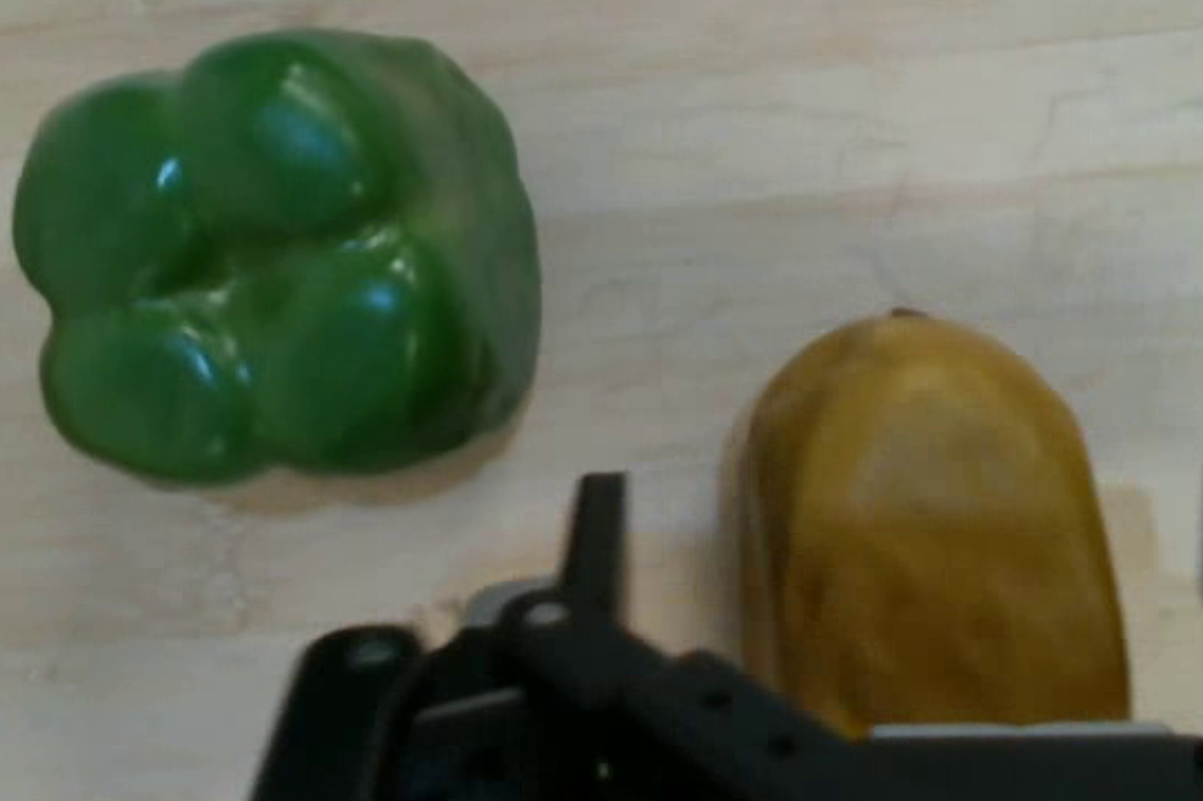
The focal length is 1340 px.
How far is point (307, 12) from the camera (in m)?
0.271
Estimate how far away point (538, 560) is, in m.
0.245
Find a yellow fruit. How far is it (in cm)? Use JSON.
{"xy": [979, 573], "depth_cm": 18.5}
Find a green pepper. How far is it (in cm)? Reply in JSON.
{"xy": [278, 238], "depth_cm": 18.3}
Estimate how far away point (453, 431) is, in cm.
20.0
